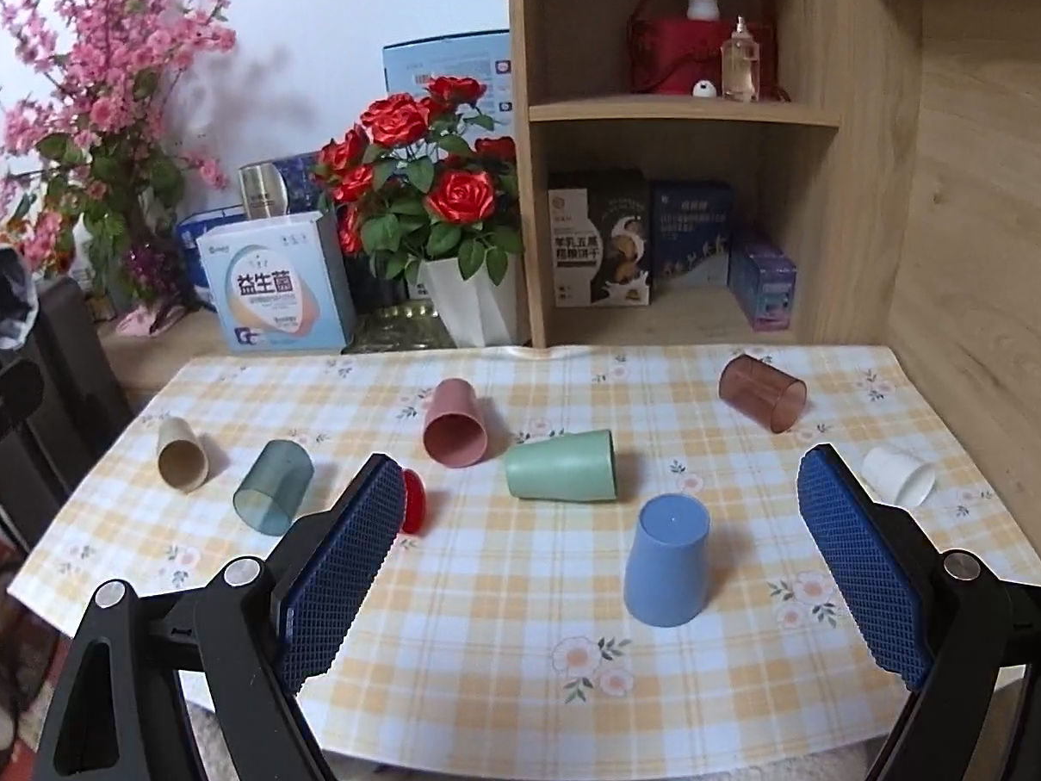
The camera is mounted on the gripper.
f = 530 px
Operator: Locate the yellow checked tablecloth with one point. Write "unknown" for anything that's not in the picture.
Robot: column 477, row 653
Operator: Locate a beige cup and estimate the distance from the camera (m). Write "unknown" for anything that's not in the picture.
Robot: column 182, row 455, 0.507 meters
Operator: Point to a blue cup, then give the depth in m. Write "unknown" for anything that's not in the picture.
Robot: column 668, row 558, 0.348 meters
